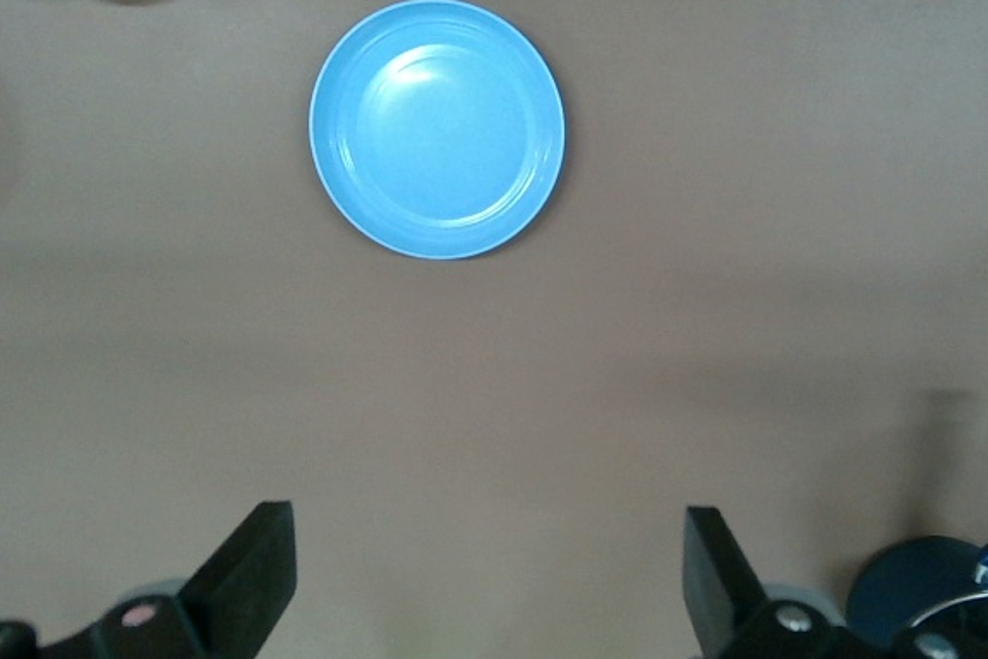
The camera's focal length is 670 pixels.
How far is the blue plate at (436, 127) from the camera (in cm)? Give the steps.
True span ≈ 20.0 cm
Edge pixels: (309, 129), (565, 129)
Span in the image = 565 - 309 = 256 px
Depth = focal length · true span / span in the image = 670 · 20.0 / 256 = 52.3 cm
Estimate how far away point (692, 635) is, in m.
0.65
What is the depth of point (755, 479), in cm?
60.5
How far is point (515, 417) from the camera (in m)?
0.59
